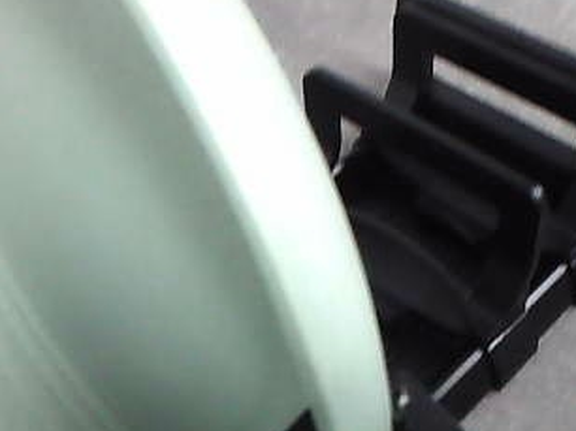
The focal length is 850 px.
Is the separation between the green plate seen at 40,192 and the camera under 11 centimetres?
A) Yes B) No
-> B
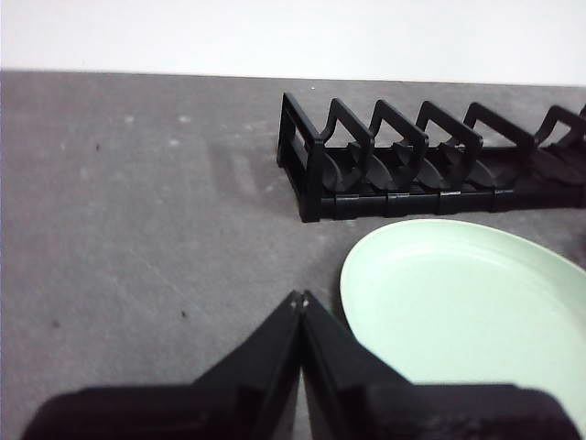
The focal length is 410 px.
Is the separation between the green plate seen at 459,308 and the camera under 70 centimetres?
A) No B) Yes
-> B
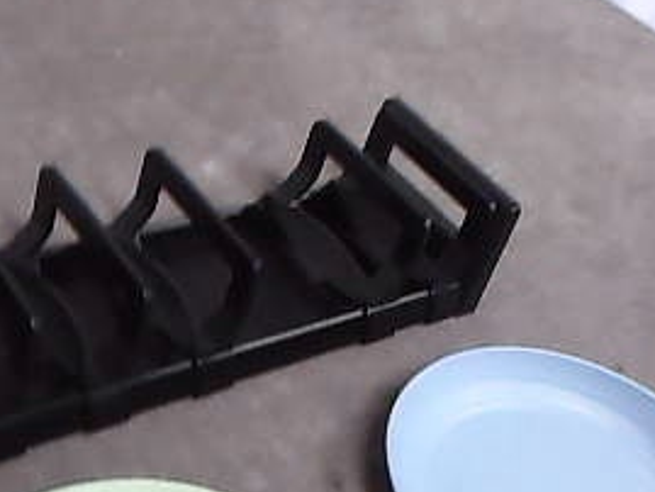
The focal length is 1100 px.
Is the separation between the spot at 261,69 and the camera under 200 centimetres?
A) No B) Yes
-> B
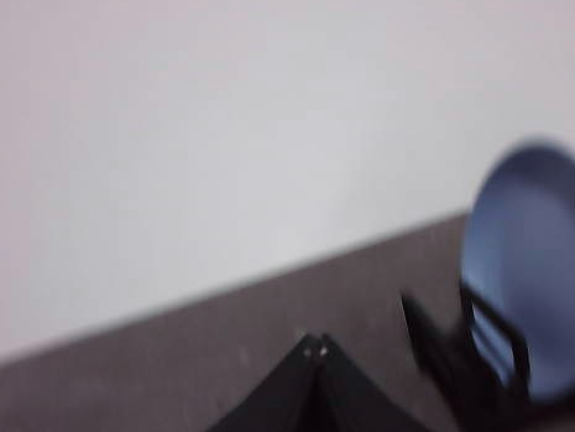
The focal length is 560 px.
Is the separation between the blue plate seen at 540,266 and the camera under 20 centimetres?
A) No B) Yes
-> A
